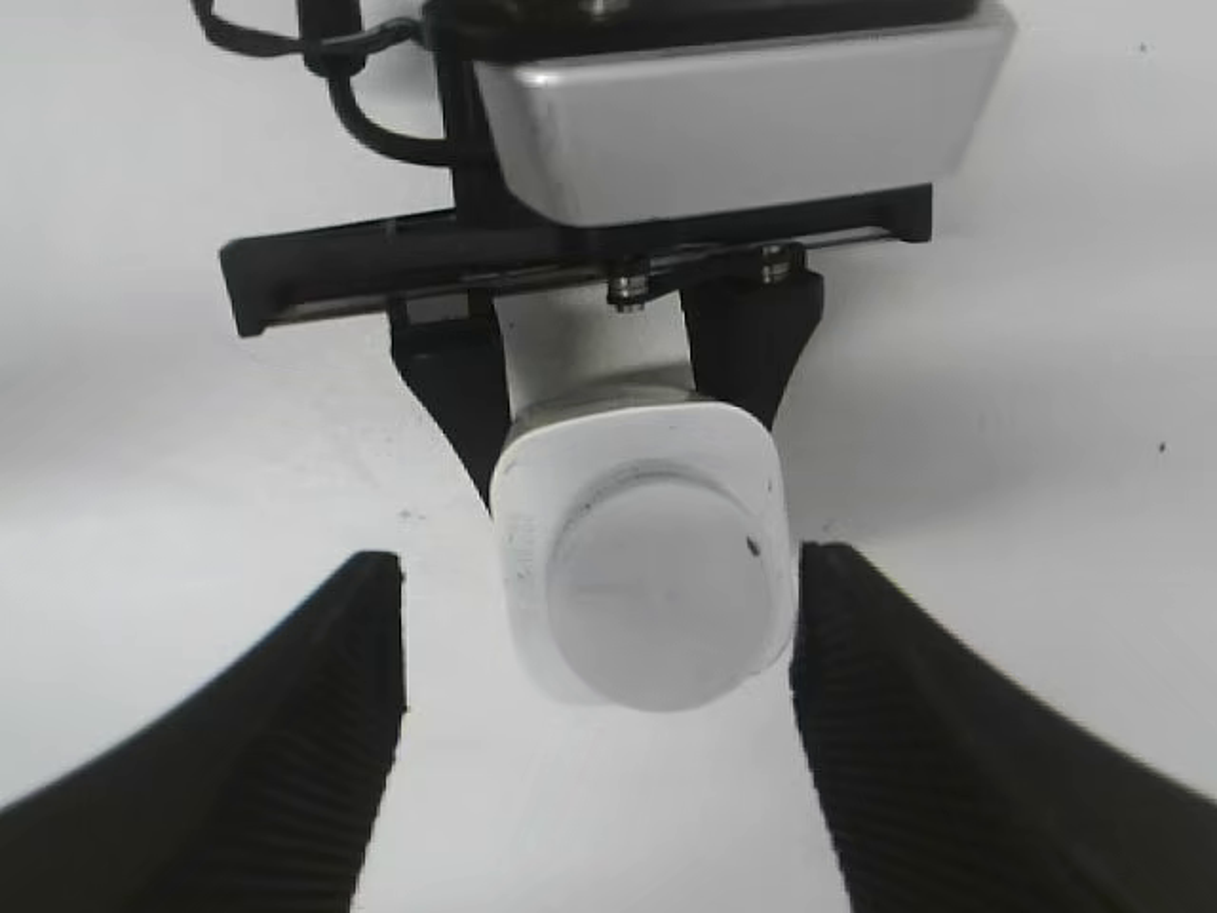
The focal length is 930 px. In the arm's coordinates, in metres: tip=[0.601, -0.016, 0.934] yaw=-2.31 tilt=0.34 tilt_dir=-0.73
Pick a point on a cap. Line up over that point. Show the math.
Cap: at (653, 586)
Where the gripper would land: (601, 569)
Gap right in the image: about 0.008 m
Gap up in the image: about -0.003 m
Image right, in the arm's axes = (cos(yaw), sin(yaw)) = (cos(-2.31), sin(-2.31)) = (-0.674, -0.739)
Image up, in the arm's axes = (-sin(yaw), cos(yaw)) = (0.739, -0.674)
Move = gap right * image right + gap up * image up = 0.008 * (-0.674, -0.739) + (-0.003) * (0.739, -0.674) = (-0.008, -0.004) m
Target = tip + move = (0.601, -0.016) + (-0.008, -0.004) = (0.593, -0.020) m
Length of the move = sqrt((-0.008)^2 + (-0.004)^2) = 0.009 m
Already lined up (within 0.02 m)? 0.009 < 0.02, so yes
